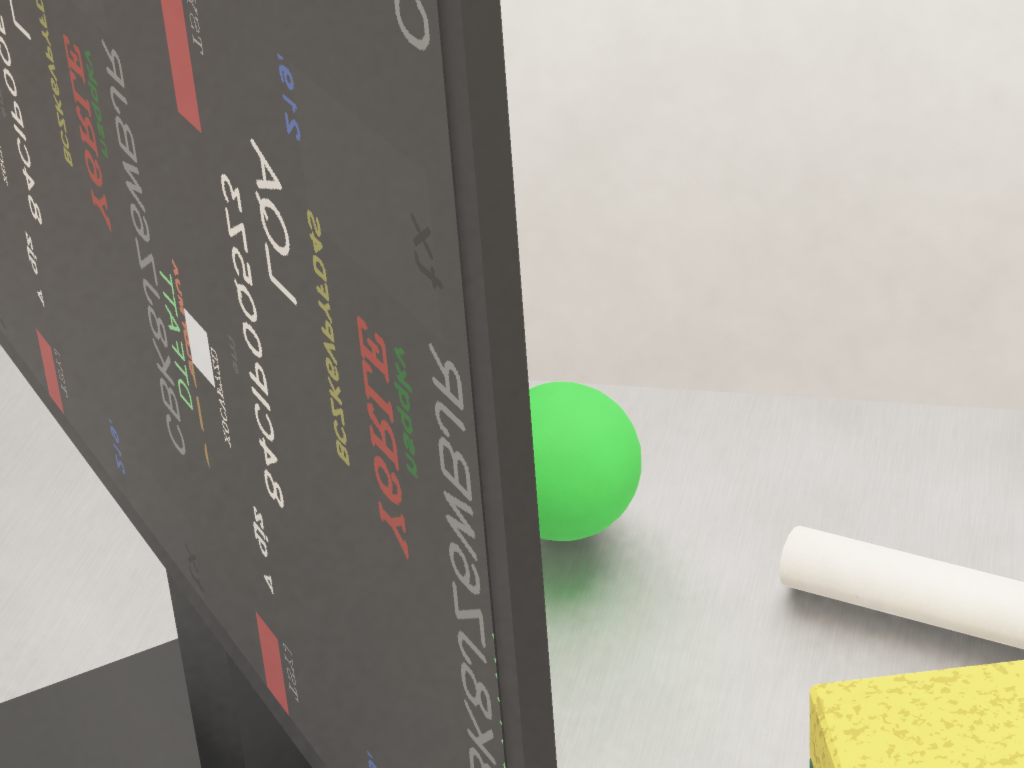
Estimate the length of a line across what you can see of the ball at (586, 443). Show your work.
True span ≈ 6.2 cm
Edges: (582, 384), (593, 534)
Span in pixels = √((593 - 582)² + (534 - 384)²) = 150 px
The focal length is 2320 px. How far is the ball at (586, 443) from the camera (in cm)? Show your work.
Distance = focal length × true span / span in pixels = 2320 × 6.2 / 150 = 95.9 cm
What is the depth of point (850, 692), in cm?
82.2
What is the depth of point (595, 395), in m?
0.96
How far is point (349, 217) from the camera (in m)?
0.50
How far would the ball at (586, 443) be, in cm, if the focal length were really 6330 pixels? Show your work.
Distance = focal length × true span / span in pixels = 6330 × 6.2 / 150 = 261.6 cm
